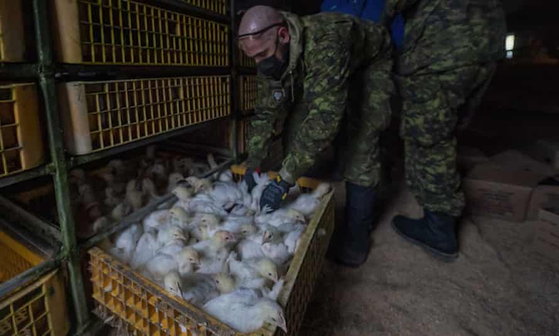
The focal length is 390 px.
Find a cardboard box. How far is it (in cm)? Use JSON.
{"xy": [499, 191], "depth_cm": 215.7}
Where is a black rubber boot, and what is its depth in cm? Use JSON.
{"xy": [357, 226], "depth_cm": 182.3}
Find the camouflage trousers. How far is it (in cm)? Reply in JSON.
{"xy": [438, 131], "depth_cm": 172.3}
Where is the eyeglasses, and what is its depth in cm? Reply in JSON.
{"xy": [254, 34], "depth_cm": 138.4}
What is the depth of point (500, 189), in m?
2.15
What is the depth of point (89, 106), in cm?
119.7
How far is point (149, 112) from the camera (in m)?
1.43
